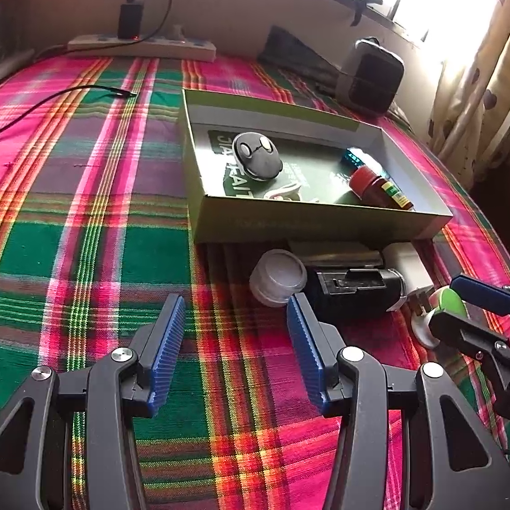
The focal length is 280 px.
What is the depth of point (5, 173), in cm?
15.5
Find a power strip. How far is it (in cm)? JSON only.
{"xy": [144, 47], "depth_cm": 37.2}
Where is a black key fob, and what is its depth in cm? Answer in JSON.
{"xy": [258, 154], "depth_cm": 20.2}
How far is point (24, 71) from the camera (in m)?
0.279
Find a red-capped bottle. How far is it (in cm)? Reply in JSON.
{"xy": [378, 188], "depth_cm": 21.1}
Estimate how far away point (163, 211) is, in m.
0.170
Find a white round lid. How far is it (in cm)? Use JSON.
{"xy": [277, 276], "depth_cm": 13.8}
